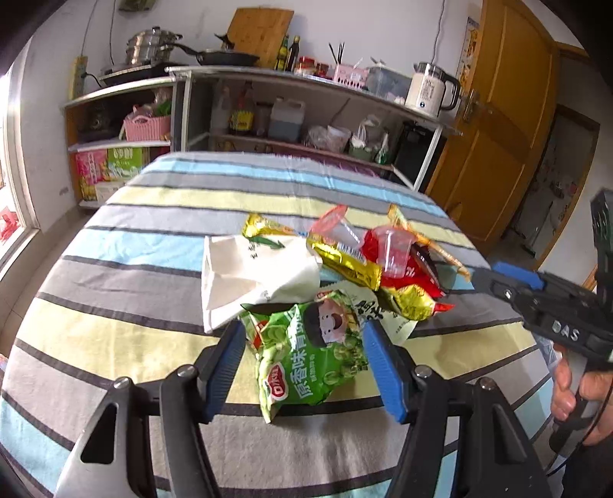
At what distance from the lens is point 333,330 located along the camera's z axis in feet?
0.423

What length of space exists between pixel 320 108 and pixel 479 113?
2.744 ft

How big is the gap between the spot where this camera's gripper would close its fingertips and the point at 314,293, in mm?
32

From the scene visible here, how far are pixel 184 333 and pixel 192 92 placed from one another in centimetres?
95.6

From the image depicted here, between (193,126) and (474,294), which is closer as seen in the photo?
(474,294)

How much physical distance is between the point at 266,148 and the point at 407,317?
1170 millimetres

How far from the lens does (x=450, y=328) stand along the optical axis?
0.191 metres

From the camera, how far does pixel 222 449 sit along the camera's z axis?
8.9 cm

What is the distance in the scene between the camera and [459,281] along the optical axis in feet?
0.833

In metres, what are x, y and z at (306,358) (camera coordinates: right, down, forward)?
(0.002, 0.050, 0.117)

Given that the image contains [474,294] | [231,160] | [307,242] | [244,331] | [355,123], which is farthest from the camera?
[355,123]

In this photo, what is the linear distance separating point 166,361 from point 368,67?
48.05 inches

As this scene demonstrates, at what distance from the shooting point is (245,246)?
182 mm

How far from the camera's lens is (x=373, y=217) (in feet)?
1.064

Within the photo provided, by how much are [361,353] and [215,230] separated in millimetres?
178

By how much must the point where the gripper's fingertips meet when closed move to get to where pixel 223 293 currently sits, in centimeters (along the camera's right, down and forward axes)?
(-5.2, -1.5, 1.7)

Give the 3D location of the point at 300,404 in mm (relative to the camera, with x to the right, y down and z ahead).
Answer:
(-1, 83, 120)

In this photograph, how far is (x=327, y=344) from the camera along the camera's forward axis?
0.124 m

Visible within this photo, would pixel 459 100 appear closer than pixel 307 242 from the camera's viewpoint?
No

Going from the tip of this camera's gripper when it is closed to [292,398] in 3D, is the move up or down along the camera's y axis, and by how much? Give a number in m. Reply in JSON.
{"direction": "down", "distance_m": 0.036}

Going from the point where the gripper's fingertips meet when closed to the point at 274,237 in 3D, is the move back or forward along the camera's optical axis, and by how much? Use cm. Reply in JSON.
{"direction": "forward", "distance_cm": 5.4}

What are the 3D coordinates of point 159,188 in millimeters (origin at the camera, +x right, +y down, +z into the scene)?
(-195, -101, 267)

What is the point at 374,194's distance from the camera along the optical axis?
393 mm

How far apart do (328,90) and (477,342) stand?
3.158 feet

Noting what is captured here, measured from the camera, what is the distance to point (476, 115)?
0.714 m

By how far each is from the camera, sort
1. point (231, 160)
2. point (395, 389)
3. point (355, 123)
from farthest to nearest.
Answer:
point (355, 123) > point (231, 160) > point (395, 389)
